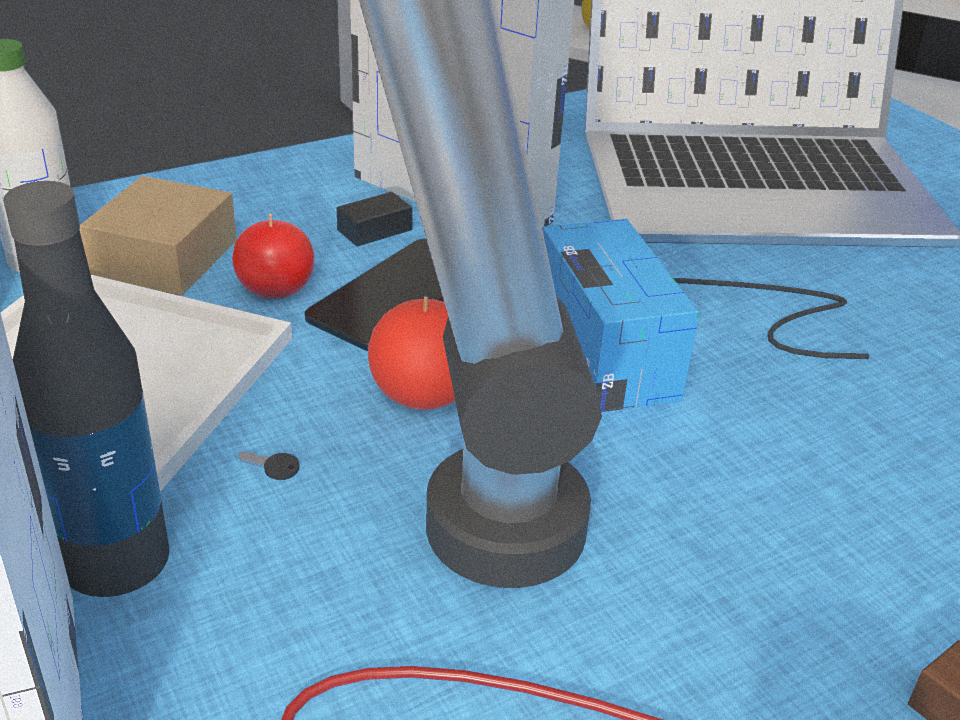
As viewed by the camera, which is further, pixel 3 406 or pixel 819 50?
pixel 819 50

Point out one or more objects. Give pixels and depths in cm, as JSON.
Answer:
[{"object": "key", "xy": [273, 464], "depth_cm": 69.6}, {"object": "block", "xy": [374, 218], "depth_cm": 92.0}]

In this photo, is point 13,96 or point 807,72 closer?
point 13,96

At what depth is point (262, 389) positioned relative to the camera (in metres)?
0.763

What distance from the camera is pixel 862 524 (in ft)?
2.234

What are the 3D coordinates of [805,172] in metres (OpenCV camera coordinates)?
(0.310, -0.179, 1.051)

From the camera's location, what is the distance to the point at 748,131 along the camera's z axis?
111.9 cm

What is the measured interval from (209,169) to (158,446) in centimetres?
40.1

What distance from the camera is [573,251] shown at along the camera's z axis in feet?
2.576

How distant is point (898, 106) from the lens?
48.34 inches

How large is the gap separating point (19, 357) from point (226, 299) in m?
0.328

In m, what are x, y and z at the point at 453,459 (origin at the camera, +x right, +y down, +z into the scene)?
(-0.016, 0.060, 0.660)

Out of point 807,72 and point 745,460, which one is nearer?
point 745,460

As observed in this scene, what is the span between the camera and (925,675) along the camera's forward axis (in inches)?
21.84

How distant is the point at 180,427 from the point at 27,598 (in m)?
0.311

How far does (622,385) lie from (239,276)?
30.2 cm

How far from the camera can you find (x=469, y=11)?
0.448 metres

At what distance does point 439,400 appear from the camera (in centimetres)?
72.5
